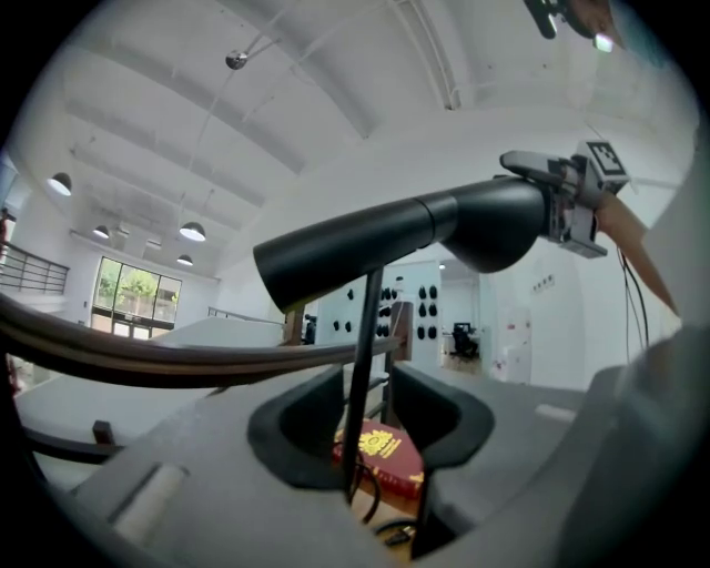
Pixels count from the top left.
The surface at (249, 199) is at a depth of 3.4 m.
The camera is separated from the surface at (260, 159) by 2.5 m.
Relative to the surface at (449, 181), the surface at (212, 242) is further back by 3.6 m.
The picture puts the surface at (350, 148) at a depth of 2.3 m.
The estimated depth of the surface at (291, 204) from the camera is 2.8 m.
